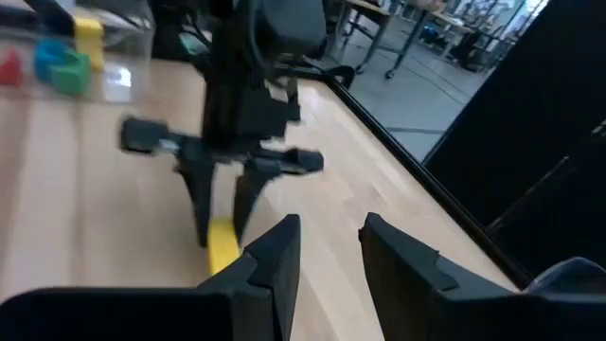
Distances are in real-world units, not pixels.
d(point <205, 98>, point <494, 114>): 4.8 feet
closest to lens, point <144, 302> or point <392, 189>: point <144, 302>
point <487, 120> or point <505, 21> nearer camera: point <487, 120>
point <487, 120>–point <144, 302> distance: 5.3 feet
